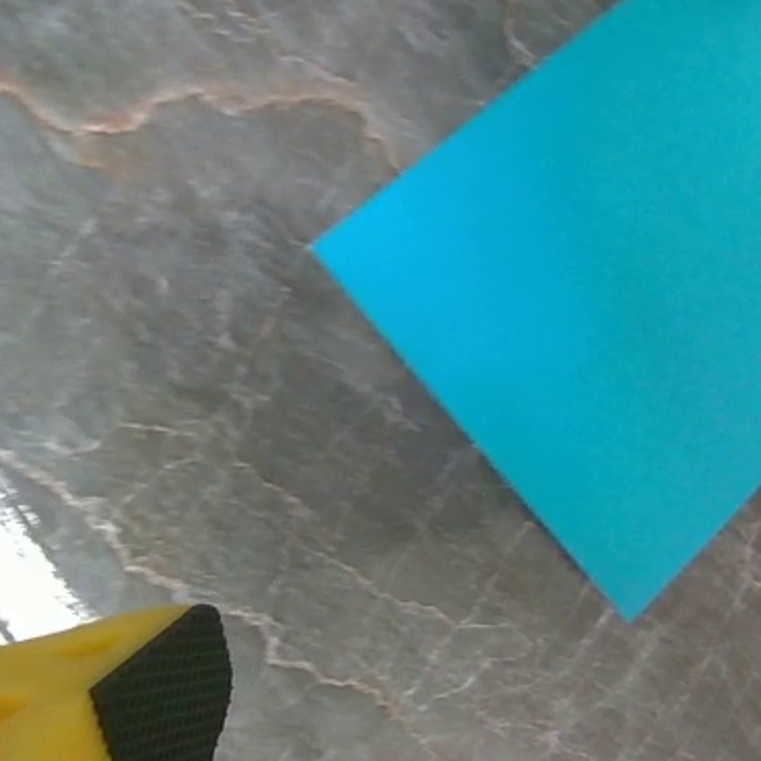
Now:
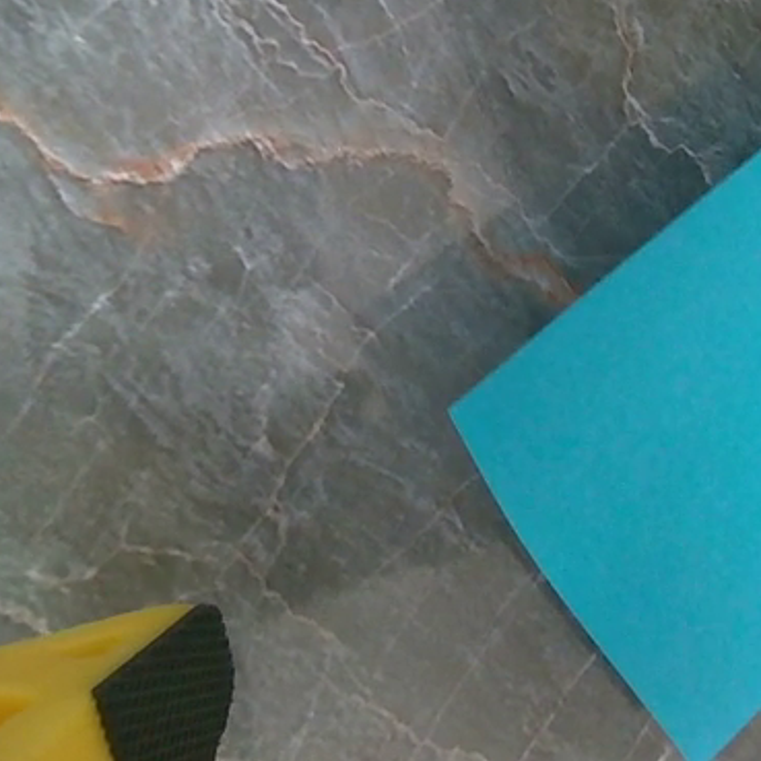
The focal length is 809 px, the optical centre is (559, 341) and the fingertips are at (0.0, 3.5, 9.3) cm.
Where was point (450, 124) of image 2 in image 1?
[359, 72]
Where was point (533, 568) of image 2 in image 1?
[465, 442]
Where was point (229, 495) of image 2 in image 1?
[202, 382]
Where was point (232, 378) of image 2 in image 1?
[196, 286]
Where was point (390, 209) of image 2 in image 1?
[315, 144]
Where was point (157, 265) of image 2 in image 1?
[130, 196]
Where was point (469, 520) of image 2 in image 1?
[406, 403]
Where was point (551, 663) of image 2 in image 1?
[491, 528]
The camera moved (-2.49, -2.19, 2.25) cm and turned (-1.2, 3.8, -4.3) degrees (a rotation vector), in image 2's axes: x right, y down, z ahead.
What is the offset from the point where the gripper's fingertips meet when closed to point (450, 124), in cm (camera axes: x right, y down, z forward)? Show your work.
Match in image 1: (359, 72)
Lens distortion: small
Without the rotation = (359, 72) rotated by (1.2, -3.8, 4.3) degrees = (321, 31)
Parallax in x = 321 - 450 = -129 px
Pixels from centre = 321 - 559 = -238 px
Depth = (focal length · move right - pixels from centre · move ahead) / parallax = (809 · (-2.49) - (-238) · 2.25) / (-129) = (-2014.41 - (-535.5)) / (-129) = -1478.91 / (-129) = 11.5 cm
Right of the camera = (x - centre x) · depth / focal length = (450 - 559) · 11.5 / 809 = -1.5 cm
Down from the camera = (y - centre y) · depth / focal length = (124 - 341) · 11.5 / 809 = -3.1 cm
Offset = (right, down, depth) - fingertips = (-1.5, -3.1, 11.5) - (0.0, 3.5, 9.3) = (-1.5, -6.6, 2.2) cm
Between the fingers? no
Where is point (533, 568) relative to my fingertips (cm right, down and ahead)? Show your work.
Match in image 1: (465, 442)
Lens distortion: small
Without the rotation = (465, 442) rotated by (1.2, -3.8, 4.3) degrees = (404, 416)
Parallax in y = 416 - 568 = -152 px
Pixels from centre = 416 - 341 = 75 px
Depth = (focal length · move down - pixels from centre · move ahead) / parallax = (809 · (-2.19) - 75 · 2.25) / (-152) = (-1771.71 - 168.75) / (-152) = -1940.46 / (-152) = 12.8 cm
Right of the camera = (x - centre x) · depth / focal length = (533 - 559) · 12.8 / 809 = -0.4 cm
Down from the camera = (y - centre y) · depth / focal length = (568 - 341) · 12.8 / 809 = 3.6 cm
Offset = (right, down, depth) - fingertips = (-0.4, 3.6, 12.8) - (0.0, 3.5, 9.3) = (-0.4, 0.1, 3.5) cm
Between the fingers? no
